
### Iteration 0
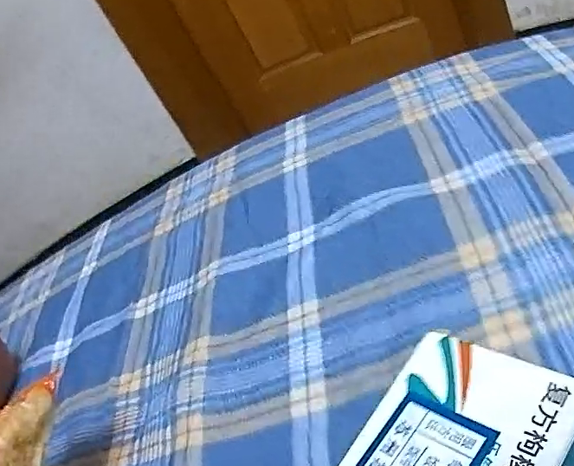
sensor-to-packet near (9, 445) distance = 6 in.
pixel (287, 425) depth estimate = 6 in.
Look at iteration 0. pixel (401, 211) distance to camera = 8 in.

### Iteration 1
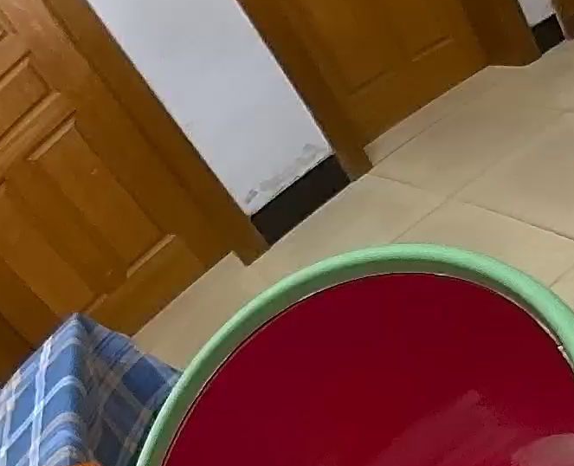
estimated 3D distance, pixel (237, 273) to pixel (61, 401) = 56 in.

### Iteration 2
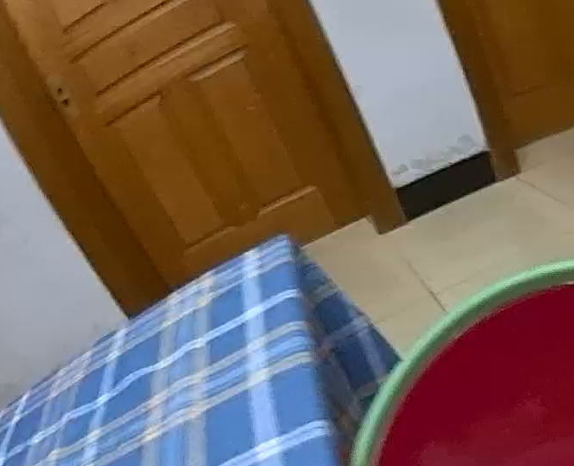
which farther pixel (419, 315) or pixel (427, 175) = Pixel (427, 175).
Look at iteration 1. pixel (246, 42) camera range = 63 in.
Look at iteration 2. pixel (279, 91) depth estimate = 71 in.
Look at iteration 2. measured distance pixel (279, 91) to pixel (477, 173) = 28 in.
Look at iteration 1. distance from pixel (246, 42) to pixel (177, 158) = 16 in.
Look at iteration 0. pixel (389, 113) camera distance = 11 in.
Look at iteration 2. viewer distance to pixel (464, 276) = 53 in.
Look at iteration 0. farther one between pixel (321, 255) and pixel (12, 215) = Pixel (12, 215).
